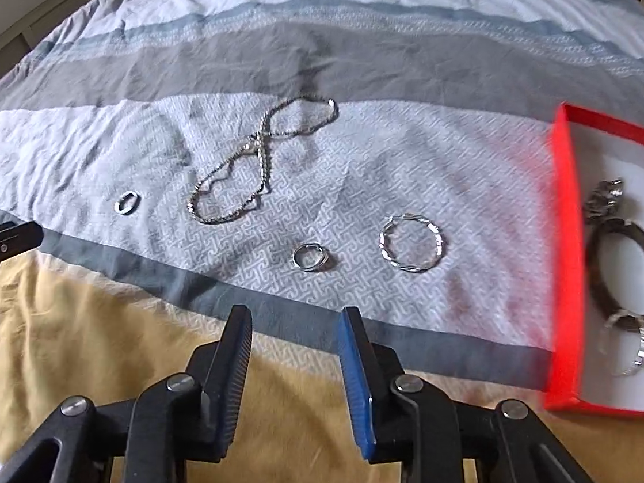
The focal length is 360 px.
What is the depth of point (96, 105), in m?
0.396
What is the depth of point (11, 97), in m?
0.529
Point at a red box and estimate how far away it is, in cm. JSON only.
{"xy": [594, 145], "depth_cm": 20.0}
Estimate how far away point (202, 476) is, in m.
0.144
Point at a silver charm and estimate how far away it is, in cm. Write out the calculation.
Position in the image: (393, 221)
Edges: (378, 237), (444, 248)
Apparent size = sqrt((444 - 378)^2 + (248 - 237)^2) = 67 px
True size: about 4.1 cm
Depth = focal length * true size / apparent size = 360 * 4.1 / 67 = 22.0 cm
